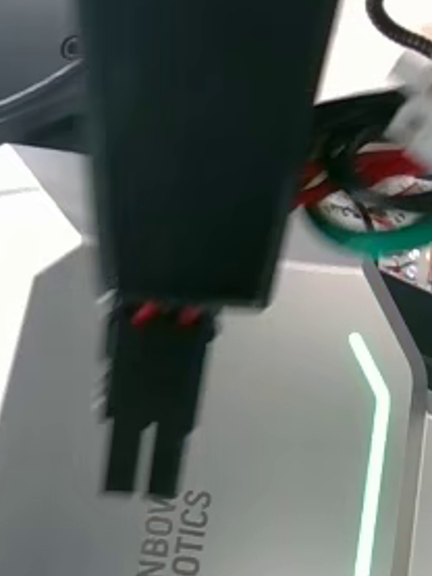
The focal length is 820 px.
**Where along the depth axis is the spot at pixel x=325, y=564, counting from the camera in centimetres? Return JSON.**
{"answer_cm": 23.2}

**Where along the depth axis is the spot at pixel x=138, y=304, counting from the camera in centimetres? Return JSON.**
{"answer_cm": 9.5}

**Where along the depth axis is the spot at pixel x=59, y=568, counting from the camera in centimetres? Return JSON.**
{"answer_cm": 21.8}

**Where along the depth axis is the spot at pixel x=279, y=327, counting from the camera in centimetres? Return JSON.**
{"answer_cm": 24.0}

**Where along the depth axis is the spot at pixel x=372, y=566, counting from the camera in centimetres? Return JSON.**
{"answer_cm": 23.9}

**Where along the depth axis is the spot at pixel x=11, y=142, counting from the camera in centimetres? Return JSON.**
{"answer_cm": 28.6}

